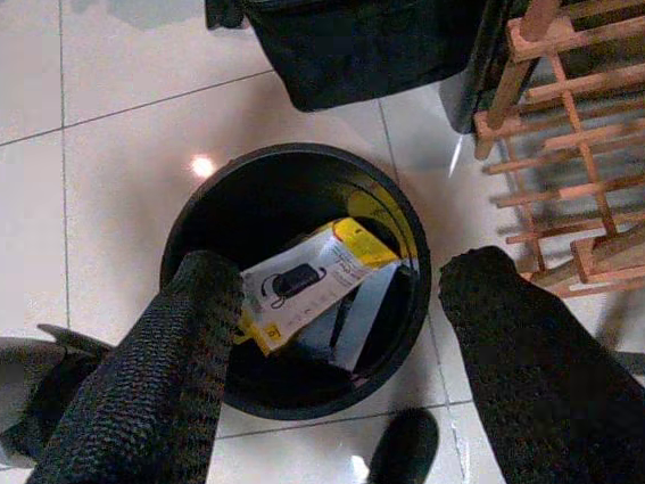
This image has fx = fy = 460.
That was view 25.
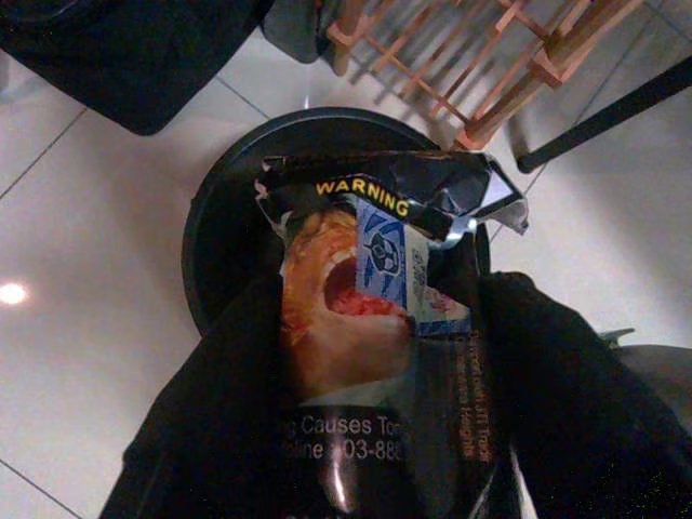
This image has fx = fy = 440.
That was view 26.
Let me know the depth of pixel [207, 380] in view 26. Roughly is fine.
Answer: 0.07 m
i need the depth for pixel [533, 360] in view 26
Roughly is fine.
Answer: 0.08 m
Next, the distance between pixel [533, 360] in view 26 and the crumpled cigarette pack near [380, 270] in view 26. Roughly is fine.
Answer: 0.03 m
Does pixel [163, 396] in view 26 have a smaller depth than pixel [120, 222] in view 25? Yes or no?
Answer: yes
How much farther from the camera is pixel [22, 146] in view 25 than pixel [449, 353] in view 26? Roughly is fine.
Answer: 0.70 m
